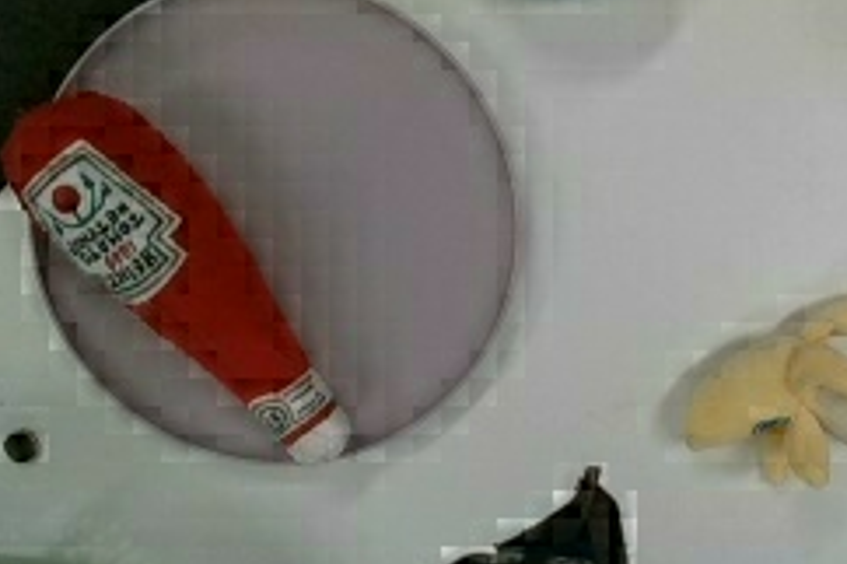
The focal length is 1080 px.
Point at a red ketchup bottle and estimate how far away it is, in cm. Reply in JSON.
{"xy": [173, 274], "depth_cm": 48.4}
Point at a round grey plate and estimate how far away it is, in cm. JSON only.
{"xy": [376, 155], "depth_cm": 54.8}
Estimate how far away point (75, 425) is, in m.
0.549
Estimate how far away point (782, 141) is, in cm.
55.3
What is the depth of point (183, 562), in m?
0.549
